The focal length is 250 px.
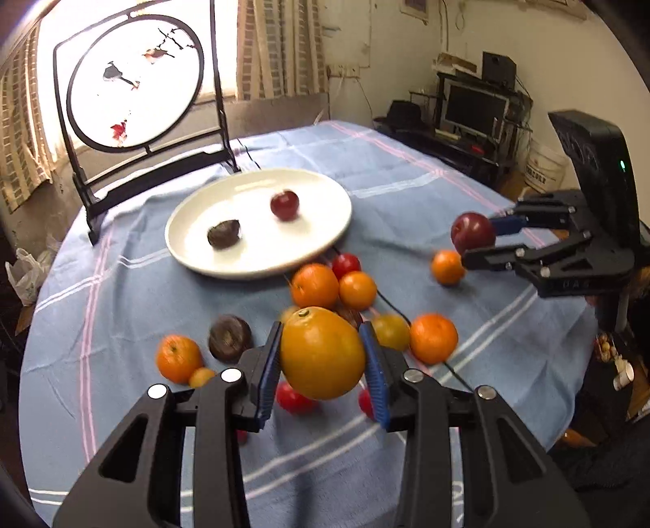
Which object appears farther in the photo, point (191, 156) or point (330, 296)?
point (191, 156)

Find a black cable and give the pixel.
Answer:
(389, 303)

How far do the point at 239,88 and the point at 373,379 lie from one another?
111.5 centimetres

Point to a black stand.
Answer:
[134, 81]

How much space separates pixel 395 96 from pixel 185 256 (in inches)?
61.19

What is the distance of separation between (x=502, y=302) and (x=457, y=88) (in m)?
1.54

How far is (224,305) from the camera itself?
240 mm

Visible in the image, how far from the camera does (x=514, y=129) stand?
2.840 feet

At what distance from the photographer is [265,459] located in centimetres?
13.5

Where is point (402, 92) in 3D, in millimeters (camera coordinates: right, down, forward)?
(511, -1096, 1229)

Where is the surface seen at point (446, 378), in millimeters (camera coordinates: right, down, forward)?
(104, 93, 175)

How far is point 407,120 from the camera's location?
112.8 centimetres

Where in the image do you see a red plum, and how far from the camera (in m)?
(284, 204), 0.317 m

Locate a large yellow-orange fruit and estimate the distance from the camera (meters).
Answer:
(322, 352), 0.091 meters

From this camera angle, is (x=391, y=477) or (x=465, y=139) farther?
(x=465, y=139)

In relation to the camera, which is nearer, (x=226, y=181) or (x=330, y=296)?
(x=330, y=296)

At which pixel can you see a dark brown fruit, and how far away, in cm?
[224,234], 28.4 cm

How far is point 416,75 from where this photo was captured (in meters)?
1.17

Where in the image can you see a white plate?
(317, 244)

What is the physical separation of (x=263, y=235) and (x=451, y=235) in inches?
8.88

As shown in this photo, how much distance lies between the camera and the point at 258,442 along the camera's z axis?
0.473ft

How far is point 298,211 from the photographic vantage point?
13.92 inches

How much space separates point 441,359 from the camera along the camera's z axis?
17.6 centimetres
